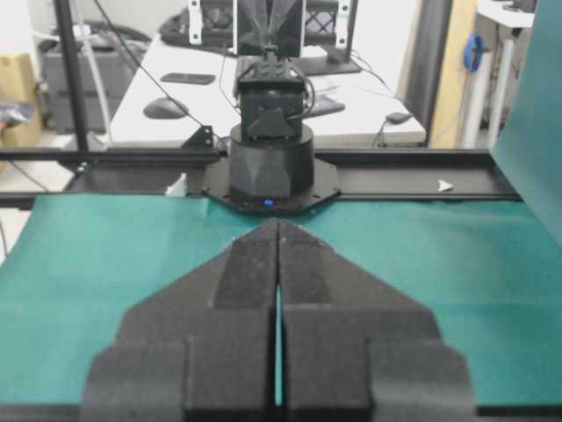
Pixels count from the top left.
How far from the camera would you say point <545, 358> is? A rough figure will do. It's roughly 55cm from the lens.
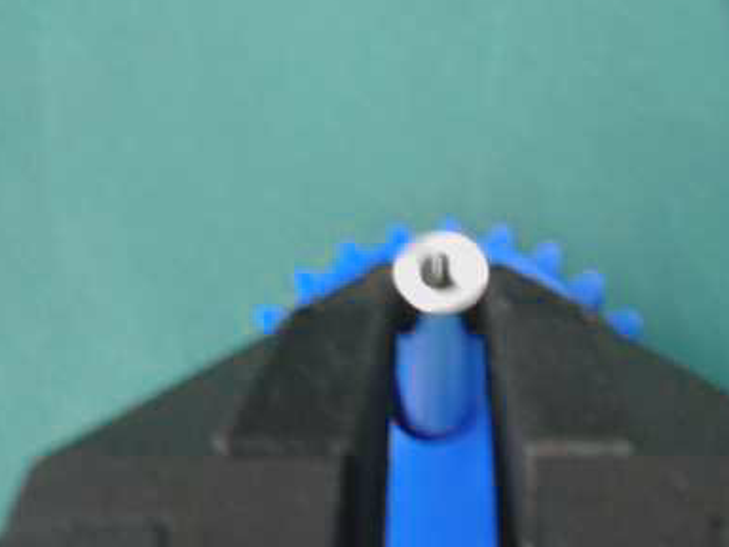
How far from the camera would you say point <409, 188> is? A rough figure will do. It's roughly 26cm from the lens.
